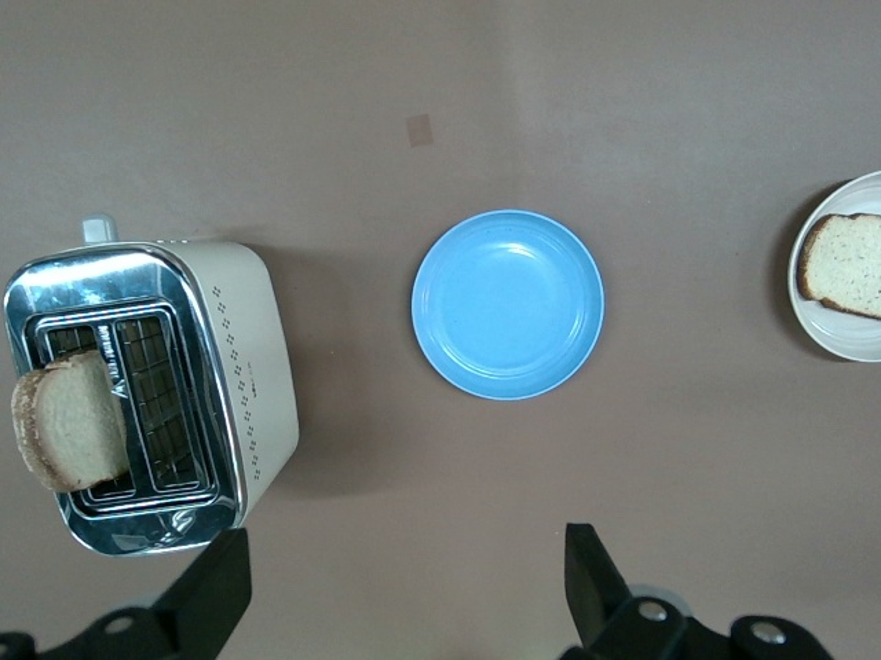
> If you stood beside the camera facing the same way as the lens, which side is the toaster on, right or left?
Left.
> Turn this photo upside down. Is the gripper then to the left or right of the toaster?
Left.
